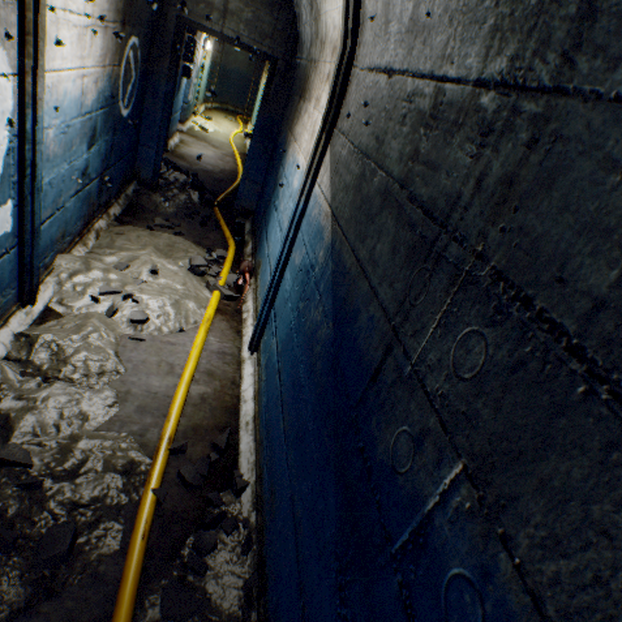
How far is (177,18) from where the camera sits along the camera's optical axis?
521 centimetres

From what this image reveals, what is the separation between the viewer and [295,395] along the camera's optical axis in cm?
209

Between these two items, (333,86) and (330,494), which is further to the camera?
(333,86)

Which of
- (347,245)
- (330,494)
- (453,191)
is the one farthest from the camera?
(347,245)

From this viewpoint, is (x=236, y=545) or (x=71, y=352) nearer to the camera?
(x=236, y=545)

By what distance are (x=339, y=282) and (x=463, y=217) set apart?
2.78 feet

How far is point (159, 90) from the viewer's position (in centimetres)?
556

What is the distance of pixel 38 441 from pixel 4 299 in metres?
1.04

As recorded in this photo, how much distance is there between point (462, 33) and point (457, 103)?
21cm

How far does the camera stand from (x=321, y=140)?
9.06 ft

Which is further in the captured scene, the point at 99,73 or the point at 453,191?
the point at 99,73

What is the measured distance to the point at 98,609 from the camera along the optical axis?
1.72 m

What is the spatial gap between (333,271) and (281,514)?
1.15 m

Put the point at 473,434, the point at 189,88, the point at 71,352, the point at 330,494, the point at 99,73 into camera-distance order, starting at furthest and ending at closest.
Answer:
the point at 189,88
the point at 99,73
the point at 71,352
the point at 330,494
the point at 473,434

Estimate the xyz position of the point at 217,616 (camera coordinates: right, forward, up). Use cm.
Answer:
(-41, 175, -134)

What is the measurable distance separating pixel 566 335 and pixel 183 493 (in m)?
2.22

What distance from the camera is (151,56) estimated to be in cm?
538

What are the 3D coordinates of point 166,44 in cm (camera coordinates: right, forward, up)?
(-174, 534, 321)

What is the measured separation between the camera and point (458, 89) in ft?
4.02

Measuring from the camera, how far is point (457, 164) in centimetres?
115

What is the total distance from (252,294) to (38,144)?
7.16 feet

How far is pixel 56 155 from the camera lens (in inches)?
122

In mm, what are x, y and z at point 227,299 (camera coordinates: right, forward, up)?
(-849, 4329, 107)
